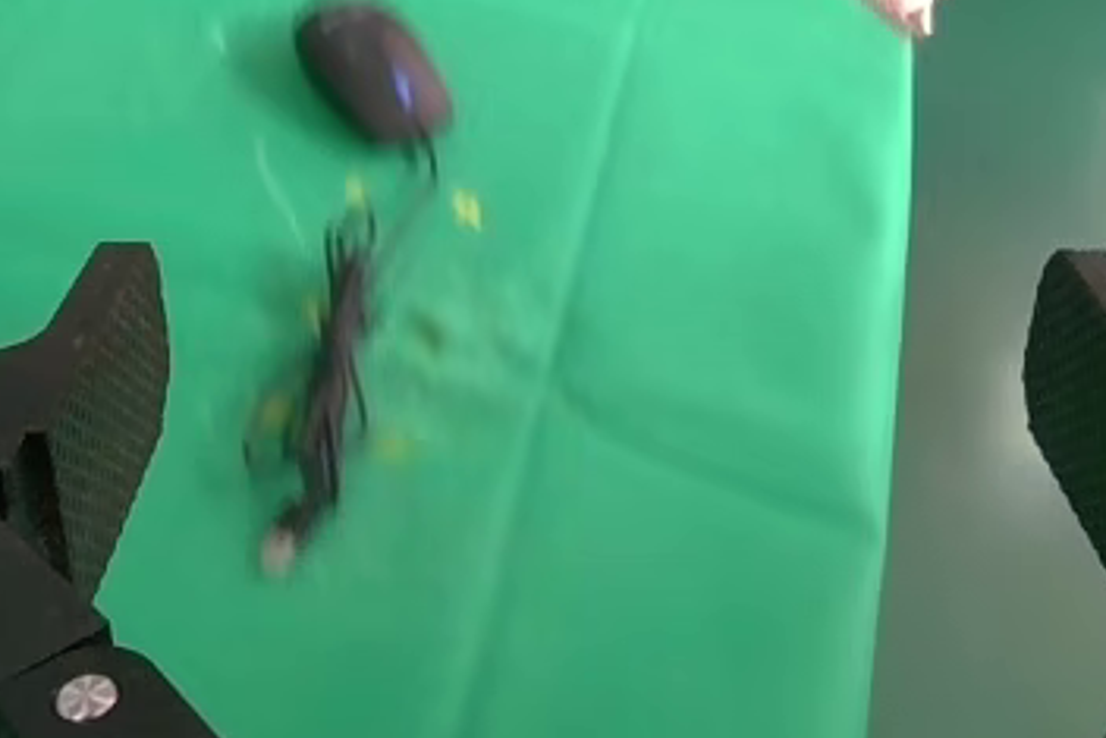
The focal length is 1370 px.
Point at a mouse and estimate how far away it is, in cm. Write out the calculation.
Location: (369, 64)
Opposite edges: (310, 7), (436, 133)
Size in pixels = √((436 − 310)² + (133 − 7)²) = 178 px
True size ≈ 9.8 cm
Depth = focal length × true size / size in pixels = 1370 × 9.8 / 178 = 75.4 cm
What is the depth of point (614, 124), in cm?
76.6
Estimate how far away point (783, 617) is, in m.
0.574
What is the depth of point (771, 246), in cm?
71.6
